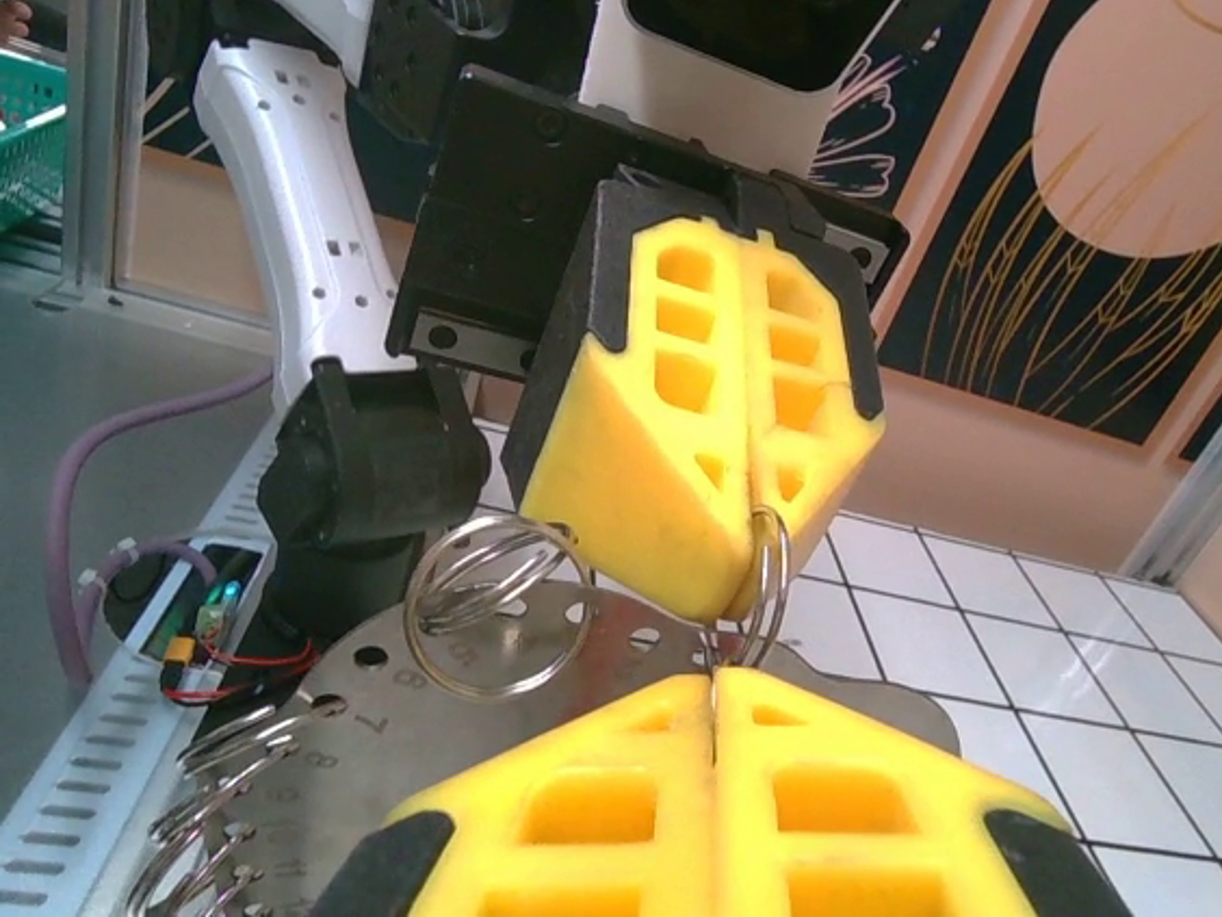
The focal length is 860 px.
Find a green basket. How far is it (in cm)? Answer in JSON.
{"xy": [40, 170], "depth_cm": 64.6}
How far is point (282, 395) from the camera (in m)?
0.382
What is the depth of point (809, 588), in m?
0.629
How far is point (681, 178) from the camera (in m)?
0.161
